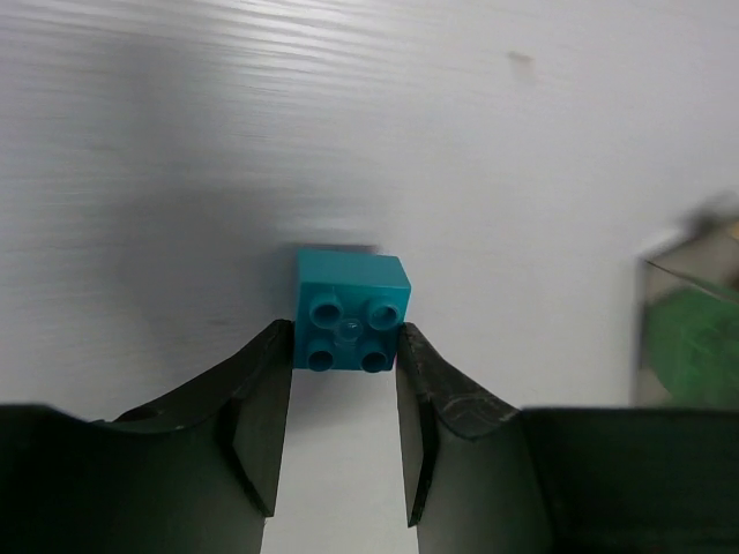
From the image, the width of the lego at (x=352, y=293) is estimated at 30 mm.
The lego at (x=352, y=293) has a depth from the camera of 124 mm.
